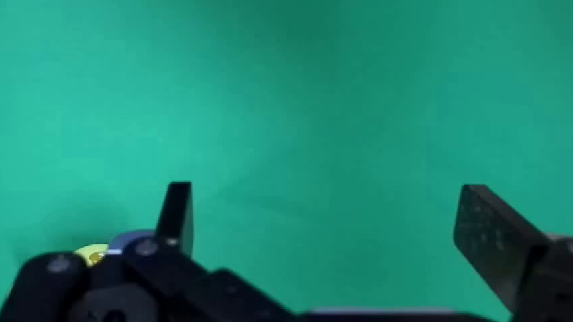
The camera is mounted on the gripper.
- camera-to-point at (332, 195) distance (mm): 561
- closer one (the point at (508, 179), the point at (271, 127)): point at (271, 127)
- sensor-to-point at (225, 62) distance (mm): 498
